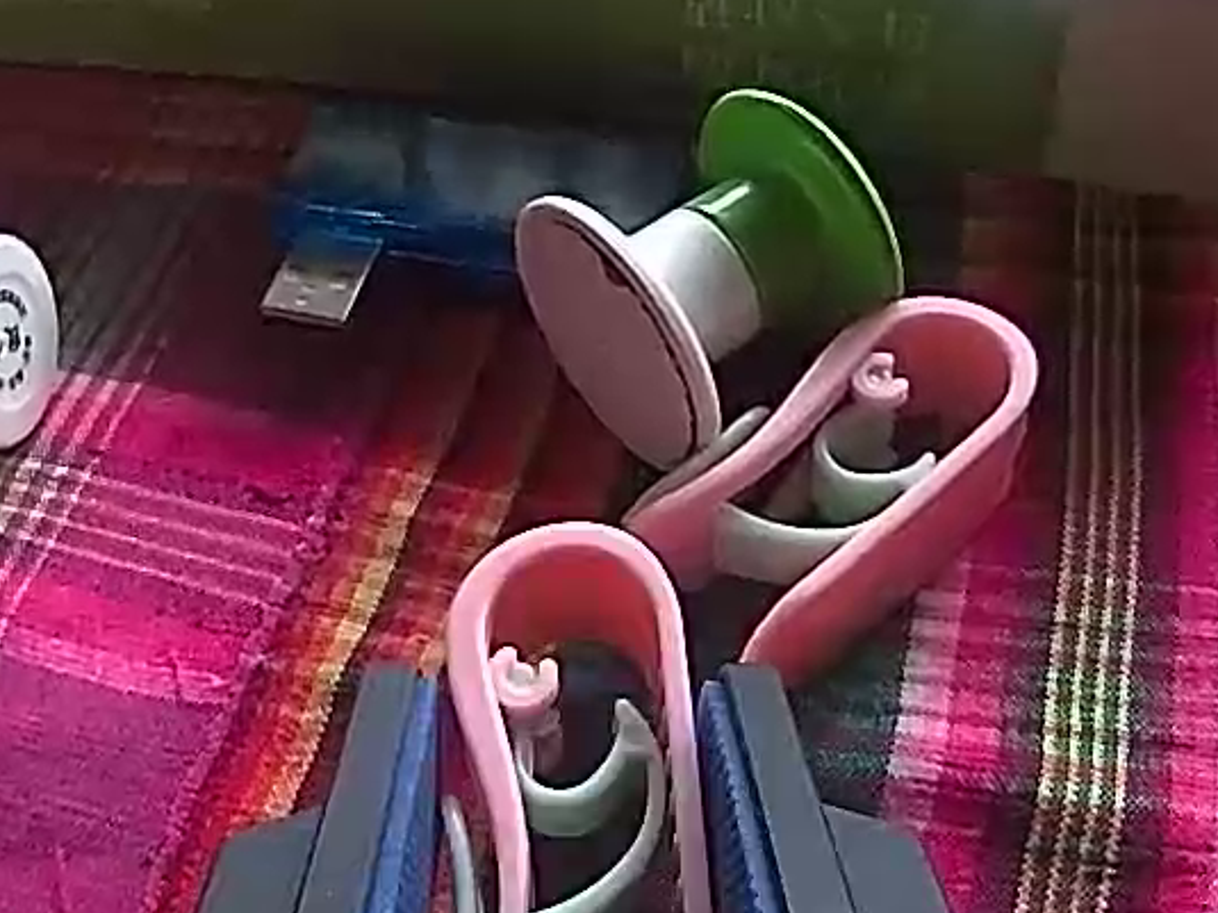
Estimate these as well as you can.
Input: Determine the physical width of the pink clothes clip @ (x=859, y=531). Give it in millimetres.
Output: 24 millimetres
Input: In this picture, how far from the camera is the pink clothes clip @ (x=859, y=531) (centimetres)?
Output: 13.6 centimetres
